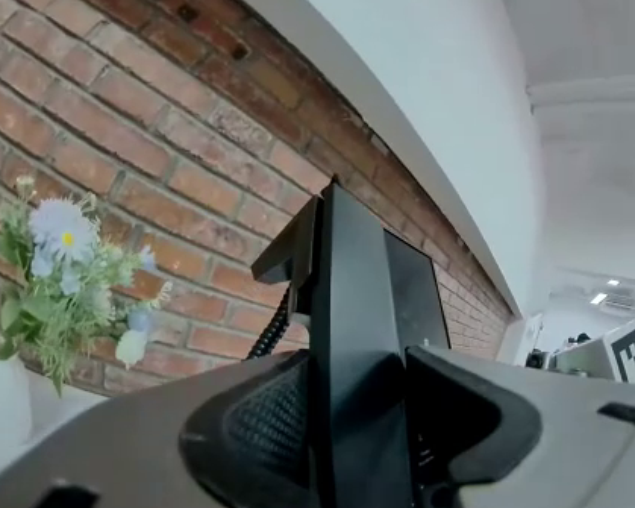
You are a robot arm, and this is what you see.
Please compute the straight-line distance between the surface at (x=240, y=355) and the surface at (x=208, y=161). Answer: Estimated: 14.0 inches.
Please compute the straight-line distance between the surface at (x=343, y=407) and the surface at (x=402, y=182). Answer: Estimated: 24.8 inches.
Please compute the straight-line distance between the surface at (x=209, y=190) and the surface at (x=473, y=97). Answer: Estimated: 30.7 inches.
